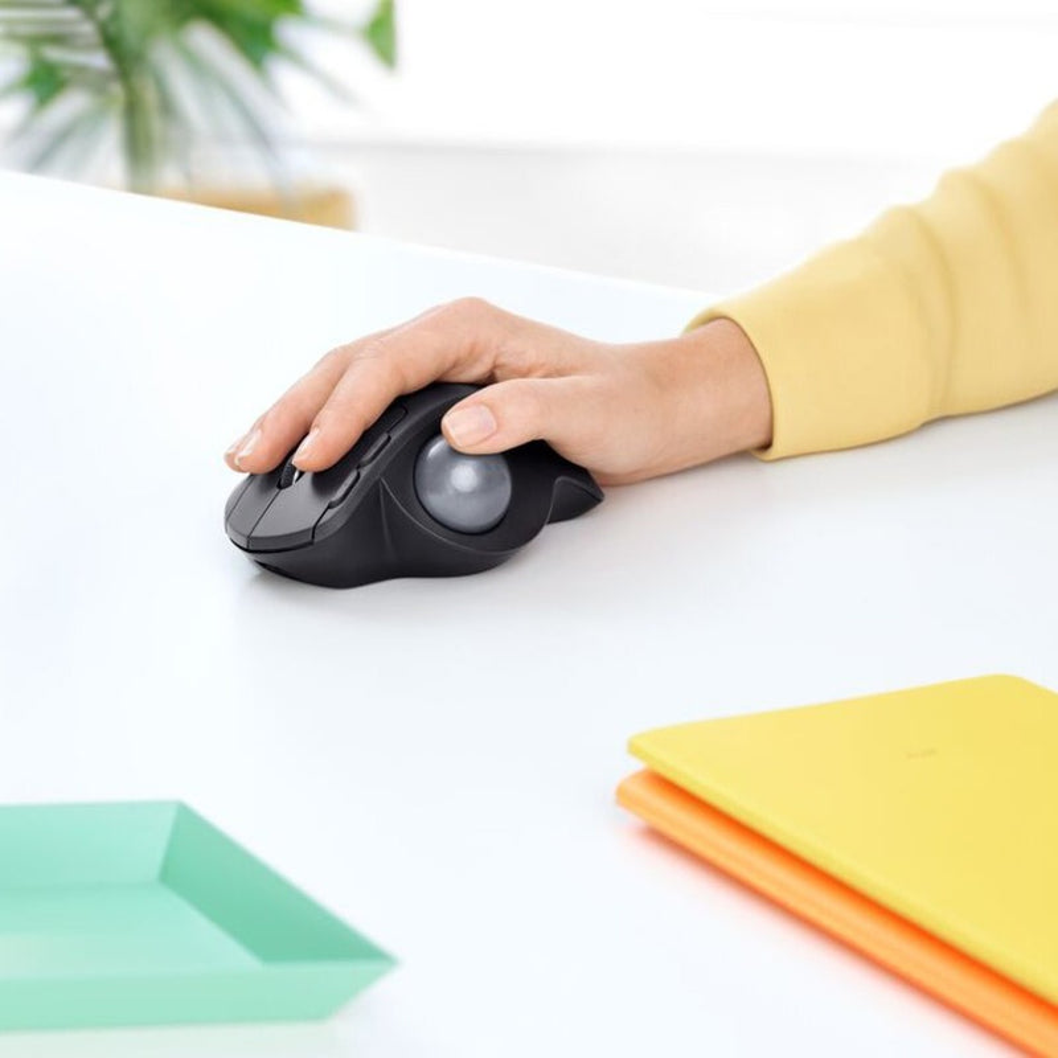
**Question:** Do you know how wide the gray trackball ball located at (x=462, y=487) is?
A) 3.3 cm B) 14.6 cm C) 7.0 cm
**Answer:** A)

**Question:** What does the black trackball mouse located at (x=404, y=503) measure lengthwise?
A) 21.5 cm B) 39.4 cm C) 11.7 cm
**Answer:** C)

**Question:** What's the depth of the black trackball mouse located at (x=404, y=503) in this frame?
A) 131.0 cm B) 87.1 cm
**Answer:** B)

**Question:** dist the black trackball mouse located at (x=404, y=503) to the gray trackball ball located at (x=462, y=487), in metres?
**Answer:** 0.020 m

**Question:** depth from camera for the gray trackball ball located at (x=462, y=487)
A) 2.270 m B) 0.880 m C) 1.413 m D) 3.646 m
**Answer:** B)

